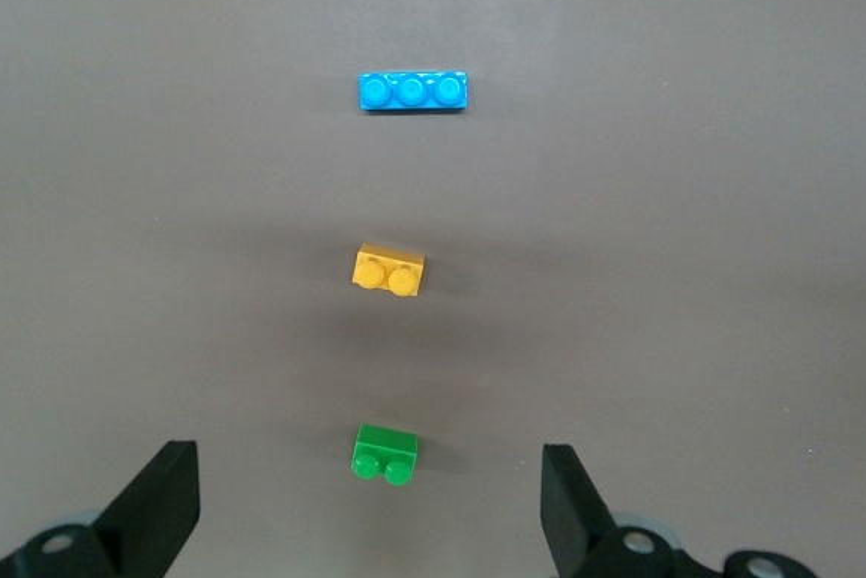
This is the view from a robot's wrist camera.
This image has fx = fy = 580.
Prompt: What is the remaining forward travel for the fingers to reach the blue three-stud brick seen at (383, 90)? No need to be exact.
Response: 35 centimetres

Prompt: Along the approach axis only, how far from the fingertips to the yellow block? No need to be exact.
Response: 38 centimetres

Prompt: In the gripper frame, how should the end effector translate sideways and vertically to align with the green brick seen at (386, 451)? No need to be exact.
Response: left by 1 centimetre, down by 19 centimetres

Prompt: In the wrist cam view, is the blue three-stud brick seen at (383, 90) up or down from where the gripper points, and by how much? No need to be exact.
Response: up by 16 centimetres

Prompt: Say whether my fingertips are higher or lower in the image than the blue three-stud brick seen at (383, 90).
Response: lower

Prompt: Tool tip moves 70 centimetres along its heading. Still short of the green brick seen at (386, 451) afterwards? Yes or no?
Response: no

